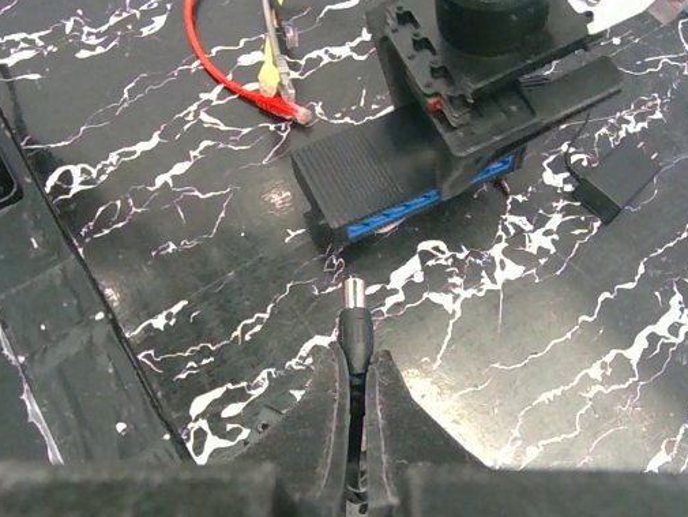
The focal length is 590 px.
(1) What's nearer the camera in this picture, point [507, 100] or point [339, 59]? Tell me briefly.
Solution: Point [507, 100].
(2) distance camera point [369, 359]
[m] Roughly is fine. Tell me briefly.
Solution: Looks like 0.13 meters.
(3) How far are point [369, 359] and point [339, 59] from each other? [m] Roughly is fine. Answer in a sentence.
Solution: I get 0.39 meters.
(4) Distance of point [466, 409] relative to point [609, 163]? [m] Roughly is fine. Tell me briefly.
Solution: About 0.20 meters.
